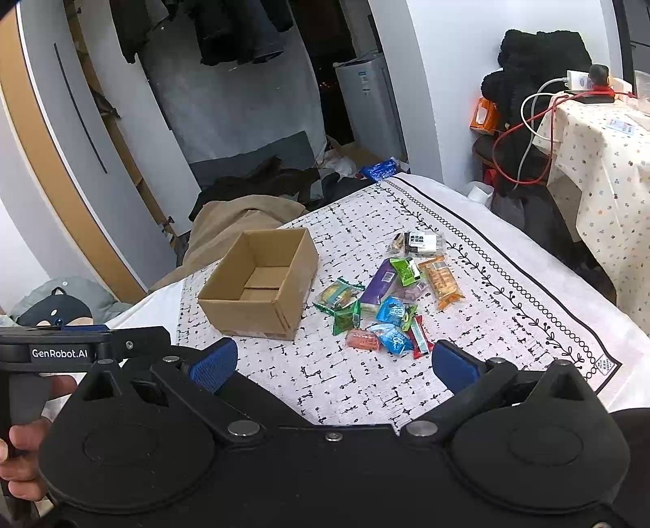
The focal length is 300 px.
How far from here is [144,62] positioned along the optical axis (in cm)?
134.9

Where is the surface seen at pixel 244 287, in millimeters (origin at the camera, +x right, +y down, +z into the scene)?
(-187, 45, 620)

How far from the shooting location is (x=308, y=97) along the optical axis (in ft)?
6.427

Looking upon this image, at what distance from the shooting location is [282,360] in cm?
47.3

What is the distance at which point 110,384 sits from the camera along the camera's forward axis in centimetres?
6.9

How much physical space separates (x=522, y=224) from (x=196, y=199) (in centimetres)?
192.4

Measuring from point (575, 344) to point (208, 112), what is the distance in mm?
2198

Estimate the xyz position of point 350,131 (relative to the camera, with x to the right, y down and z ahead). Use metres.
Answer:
(0.128, -0.994, 2.081)

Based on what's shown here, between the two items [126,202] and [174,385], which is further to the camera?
[126,202]

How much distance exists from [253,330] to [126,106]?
186.3 cm

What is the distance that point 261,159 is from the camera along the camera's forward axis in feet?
6.681

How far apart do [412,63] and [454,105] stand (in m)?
0.224

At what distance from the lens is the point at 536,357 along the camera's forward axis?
0.339 m

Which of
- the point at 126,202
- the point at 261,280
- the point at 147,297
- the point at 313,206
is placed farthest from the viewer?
the point at 313,206

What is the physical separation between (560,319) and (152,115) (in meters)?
2.153

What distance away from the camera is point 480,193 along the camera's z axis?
94.7 cm

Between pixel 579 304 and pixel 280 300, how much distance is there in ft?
1.582

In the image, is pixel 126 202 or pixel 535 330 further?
pixel 126 202

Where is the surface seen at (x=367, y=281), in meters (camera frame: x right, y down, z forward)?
(0.063, 0.027, 0.555)

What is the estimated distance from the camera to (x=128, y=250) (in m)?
1.083

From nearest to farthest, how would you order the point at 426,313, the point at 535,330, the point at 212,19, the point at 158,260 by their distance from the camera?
the point at 535,330 < the point at 426,313 < the point at 212,19 < the point at 158,260

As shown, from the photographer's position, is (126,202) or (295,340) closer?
(295,340)

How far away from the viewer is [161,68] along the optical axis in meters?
1.431
